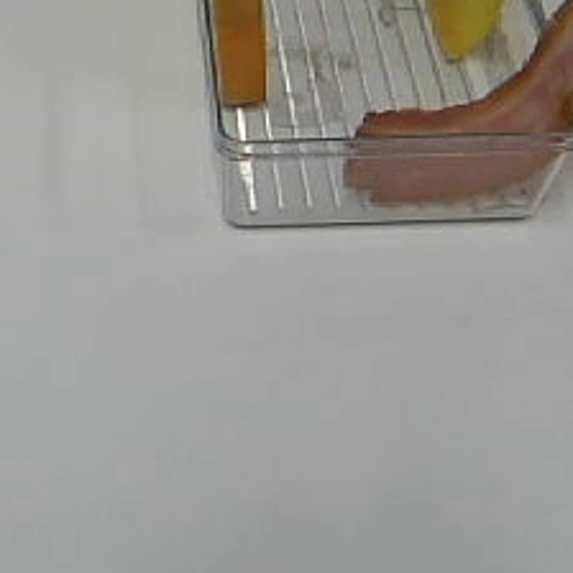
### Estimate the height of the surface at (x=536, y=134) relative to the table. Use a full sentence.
Relative to the table, the height of the surface at (x=536, y=134) is 4.5 centimetres.

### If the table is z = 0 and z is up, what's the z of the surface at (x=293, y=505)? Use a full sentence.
Relative to the table, the height of the surface at (x=293, y=505) is 0.0 centimetres.

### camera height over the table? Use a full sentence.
The camera is 36.0 centimetres above the table.

